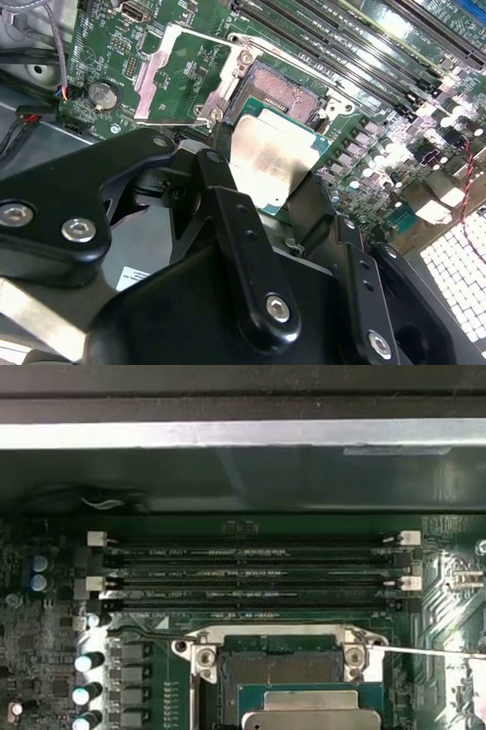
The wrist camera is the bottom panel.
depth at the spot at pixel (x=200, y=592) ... 24.3 centimetres
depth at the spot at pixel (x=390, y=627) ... 23.6 centimetres
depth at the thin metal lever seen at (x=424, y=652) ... 23.0 centimetres
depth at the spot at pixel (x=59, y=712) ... 24.5 centimetres
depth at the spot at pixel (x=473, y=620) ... 23.3 centimetres
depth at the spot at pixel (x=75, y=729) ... 23.6 centimetres
